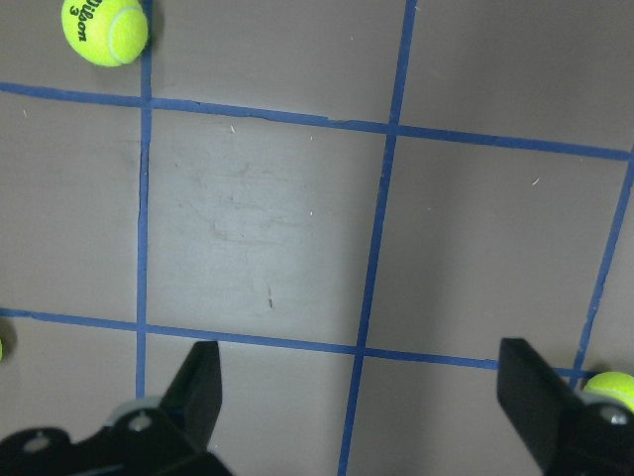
Relative to the camera, the spot at pixel [376, 429] sits at a depth of 0.533 m.
By my estimate, the spot at pixel [327, 176] is 0.460 m from the camera.
The distance between the camera and the spot at pixel [511, 193] comes out to 0.462 m.
Between the spot at pixel [30, 391] and the spot at pixel [524, 358], the one that comes first in depth is the spot at pixel [524, 358].
The spot at pixel [609, 28] lies at roughly 0.422 m from the camera.
The spot at pixel [410, 248] appears at a camera distance of 0.478 m.
distance from the spot at pixel [524, 358] to the spot at pixel [30, 391] is roughly 0.578 m
